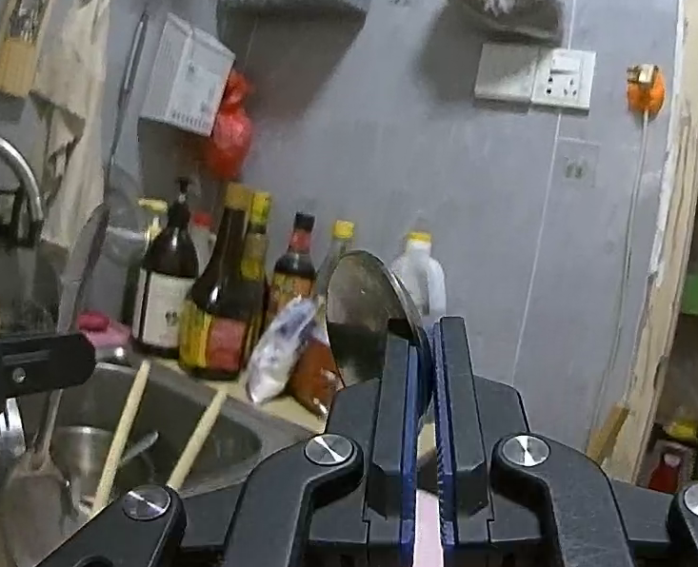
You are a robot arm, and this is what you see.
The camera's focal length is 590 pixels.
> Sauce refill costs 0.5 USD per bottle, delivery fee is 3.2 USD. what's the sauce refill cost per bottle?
The sauce refill costs 0.5 USD per bottle.
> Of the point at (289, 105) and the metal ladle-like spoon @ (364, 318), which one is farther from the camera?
point at (289, 105)
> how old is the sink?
Can't tell from the photo
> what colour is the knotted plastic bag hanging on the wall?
Red
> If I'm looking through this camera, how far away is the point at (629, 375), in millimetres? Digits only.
714
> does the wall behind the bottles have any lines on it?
Yes, thin pale seam lines run down it.
